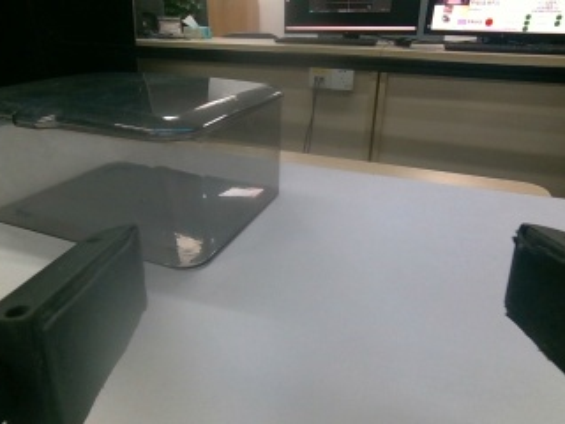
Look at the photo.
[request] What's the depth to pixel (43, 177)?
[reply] Close to 285 millimeters.
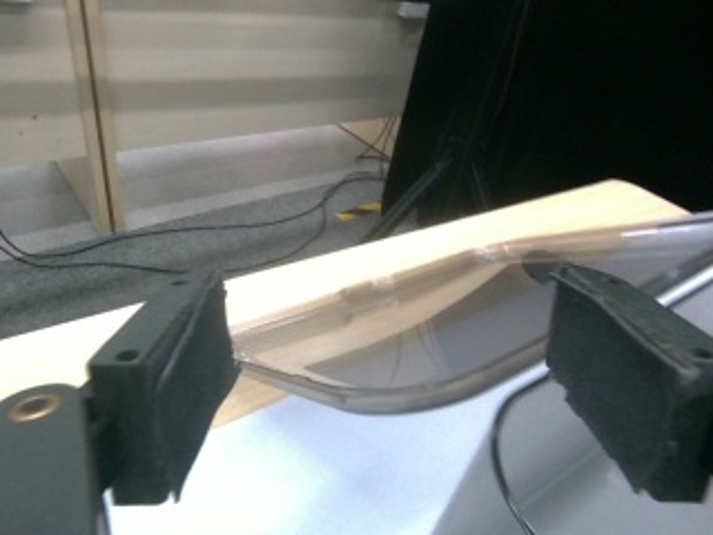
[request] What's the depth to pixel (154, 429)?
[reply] Close to 67 millimeters.
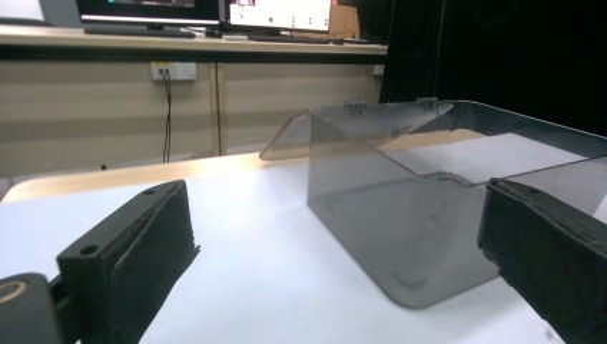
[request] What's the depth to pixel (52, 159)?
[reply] Close to 1196 millimeters.
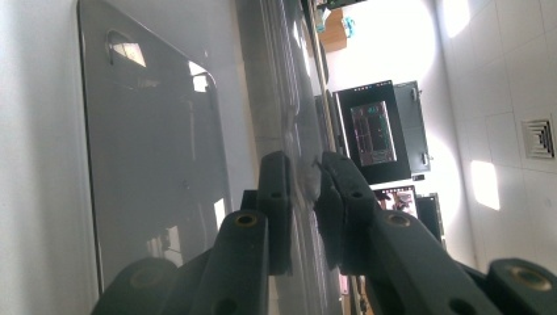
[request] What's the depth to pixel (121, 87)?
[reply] Close to 169 millimeters.
